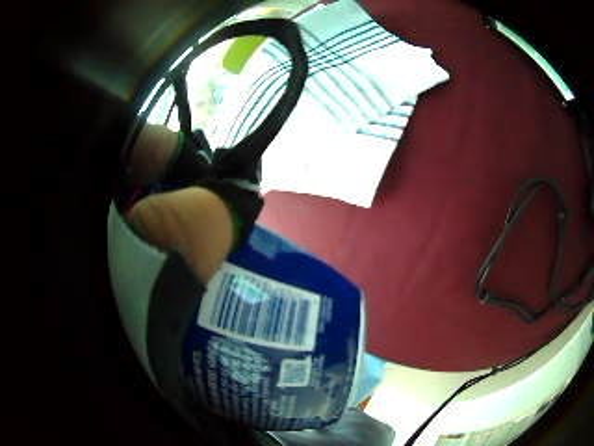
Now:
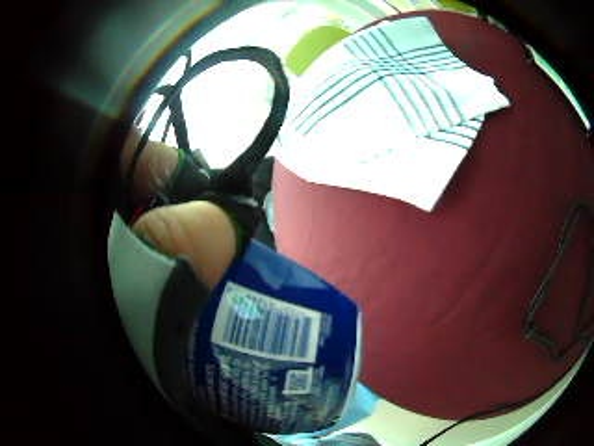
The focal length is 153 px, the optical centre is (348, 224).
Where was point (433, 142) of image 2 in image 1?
[363, 137]
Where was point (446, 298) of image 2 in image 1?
[401, 274]
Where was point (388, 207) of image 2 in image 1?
[334, 202]
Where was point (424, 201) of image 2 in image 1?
[361, 198]
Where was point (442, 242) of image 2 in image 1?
[386, 229]
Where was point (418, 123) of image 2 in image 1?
[346, 119]
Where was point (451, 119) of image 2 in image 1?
[380, 109]
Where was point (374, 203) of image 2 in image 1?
[321, 200]
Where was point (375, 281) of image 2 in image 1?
[341, 266]
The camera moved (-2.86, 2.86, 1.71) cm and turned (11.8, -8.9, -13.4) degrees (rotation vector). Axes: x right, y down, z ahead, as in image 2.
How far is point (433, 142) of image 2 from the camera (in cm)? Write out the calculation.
In image 1: (363, 137)
Lens distortion: too large to triangulate
Depth by eye ≈ 10.5 cm
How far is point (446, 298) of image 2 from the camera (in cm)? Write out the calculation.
In image 1: (401, 274)
Lens distortion: too large to triangulate
Depth by eye ≈ 10.9 cm
